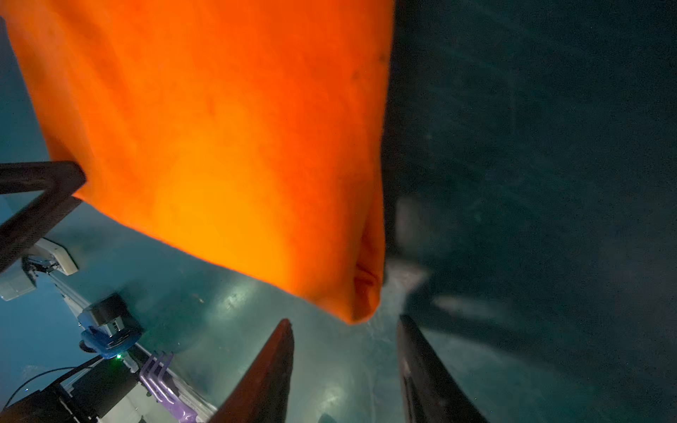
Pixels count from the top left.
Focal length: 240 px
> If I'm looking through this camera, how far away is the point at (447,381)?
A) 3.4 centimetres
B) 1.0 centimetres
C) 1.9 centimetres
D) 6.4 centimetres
D
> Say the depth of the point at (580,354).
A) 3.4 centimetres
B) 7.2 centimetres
B
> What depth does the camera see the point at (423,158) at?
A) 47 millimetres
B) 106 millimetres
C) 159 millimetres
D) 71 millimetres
D
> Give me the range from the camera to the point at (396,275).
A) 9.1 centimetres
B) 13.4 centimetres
A
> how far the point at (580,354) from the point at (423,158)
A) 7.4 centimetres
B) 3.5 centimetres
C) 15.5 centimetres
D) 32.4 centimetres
A
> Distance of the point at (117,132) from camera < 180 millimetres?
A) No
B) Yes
B
